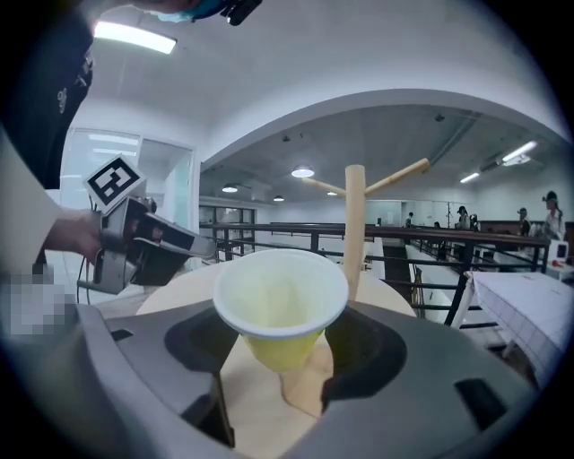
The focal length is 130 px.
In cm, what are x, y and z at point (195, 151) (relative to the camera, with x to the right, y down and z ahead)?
(-156.8, -142.3, 195.3)

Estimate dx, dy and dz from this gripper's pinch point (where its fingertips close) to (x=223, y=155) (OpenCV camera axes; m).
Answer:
(-0.976, -1.298, 1.823)

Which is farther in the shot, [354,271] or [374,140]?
[374,140]

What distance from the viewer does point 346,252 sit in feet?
0.45

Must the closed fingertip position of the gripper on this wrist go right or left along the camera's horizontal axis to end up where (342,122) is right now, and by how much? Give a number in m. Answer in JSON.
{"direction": "right", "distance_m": 1.380}

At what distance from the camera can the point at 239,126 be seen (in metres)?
1.54

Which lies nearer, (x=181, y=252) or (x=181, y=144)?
(x=181, y=252)

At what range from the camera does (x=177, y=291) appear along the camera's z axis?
43.7 cm

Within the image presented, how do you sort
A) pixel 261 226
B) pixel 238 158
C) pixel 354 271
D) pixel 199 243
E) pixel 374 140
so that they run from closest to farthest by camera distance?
pixel 354 271, pixel 199 243, pixel 261 226, pixel 374 140, pixel 238 158

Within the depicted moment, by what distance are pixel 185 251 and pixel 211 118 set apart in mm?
3228

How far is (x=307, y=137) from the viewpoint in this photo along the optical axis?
3.20m

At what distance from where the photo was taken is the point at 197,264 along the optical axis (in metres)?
2.16

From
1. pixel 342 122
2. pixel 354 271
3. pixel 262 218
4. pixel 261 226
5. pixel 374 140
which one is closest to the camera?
pixel 354 271

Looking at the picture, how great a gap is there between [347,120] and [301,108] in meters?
2.37

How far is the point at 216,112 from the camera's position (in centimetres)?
192.6

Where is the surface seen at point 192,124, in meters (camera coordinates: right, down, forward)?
(-1.673, -1.968, 1.794)

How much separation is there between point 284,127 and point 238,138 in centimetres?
65.7

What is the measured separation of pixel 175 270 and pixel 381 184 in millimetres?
269

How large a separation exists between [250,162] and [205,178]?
1809 mm

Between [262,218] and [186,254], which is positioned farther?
[262,218]

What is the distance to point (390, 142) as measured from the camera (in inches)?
115.31

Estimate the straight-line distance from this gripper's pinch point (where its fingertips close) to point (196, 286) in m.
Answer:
0.57

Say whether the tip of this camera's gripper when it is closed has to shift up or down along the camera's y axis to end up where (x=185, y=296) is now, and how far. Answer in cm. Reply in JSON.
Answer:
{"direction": "down", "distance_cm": 19.2}

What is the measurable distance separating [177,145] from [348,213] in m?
2.79

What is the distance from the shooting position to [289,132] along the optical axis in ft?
9.78

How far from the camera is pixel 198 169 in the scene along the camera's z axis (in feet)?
6.71

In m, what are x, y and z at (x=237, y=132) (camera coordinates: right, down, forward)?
(-0.648, -1.378, 1.569)
